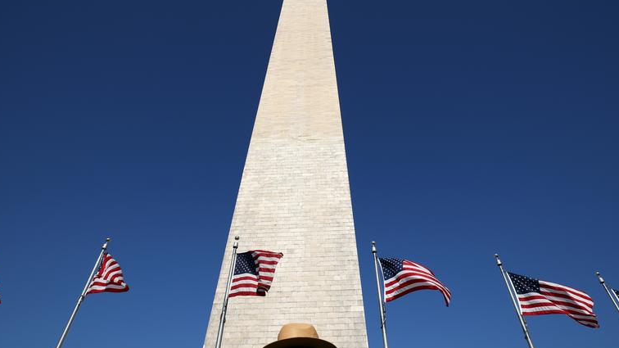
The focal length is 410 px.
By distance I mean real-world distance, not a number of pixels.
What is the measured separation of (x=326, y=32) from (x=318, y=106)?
16.3 ft

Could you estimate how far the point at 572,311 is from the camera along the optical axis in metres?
7.30

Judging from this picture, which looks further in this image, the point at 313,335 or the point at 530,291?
the point at 530,291

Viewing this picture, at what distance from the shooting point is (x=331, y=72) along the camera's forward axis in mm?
15945

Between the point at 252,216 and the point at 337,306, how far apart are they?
3621 millimetres

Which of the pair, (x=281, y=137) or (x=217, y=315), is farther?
(x=281, y=137)

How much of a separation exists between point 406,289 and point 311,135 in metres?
7.53

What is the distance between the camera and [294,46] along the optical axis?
57.4ft

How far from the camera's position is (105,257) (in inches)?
326

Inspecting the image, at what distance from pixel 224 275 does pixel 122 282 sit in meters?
3.07

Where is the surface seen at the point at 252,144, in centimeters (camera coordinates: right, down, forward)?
(-194, -100, 1382)

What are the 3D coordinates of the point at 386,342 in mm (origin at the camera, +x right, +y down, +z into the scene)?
(1306, 2890, 7073)

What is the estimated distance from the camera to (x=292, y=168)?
13.0 m

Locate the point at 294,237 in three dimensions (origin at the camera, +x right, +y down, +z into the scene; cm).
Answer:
(-43, 175, 1137)

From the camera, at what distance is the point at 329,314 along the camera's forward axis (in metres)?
9.85

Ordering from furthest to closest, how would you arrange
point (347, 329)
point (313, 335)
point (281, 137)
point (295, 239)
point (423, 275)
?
point (281, 137), point (295, 239), point (347, 329), point (423, 275), point (313, 335)

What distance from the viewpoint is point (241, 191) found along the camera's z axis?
1256 centimetres

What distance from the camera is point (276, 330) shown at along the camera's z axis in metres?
9.72

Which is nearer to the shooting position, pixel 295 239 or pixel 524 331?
pixel 524 331

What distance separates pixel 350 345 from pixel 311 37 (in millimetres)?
13100

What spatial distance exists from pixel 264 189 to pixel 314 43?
7.98 metres

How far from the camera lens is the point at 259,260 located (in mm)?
7683

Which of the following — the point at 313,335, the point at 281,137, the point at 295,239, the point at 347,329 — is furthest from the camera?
the point at 281,137
